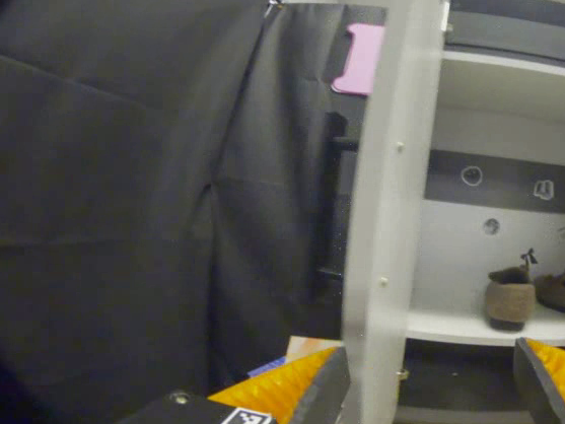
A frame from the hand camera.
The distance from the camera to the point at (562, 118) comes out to 46.2 centimeters.
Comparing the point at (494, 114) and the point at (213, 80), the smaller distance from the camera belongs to the point at (494, 114).
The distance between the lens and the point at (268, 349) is 112.6 centimeters.
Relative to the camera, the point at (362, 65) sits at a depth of 105.6 centimeters.
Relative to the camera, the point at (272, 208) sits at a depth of 112.5 centimeters.
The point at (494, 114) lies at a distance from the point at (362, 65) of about 64.0 centimeters.
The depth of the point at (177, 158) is 103.2 centimeters.
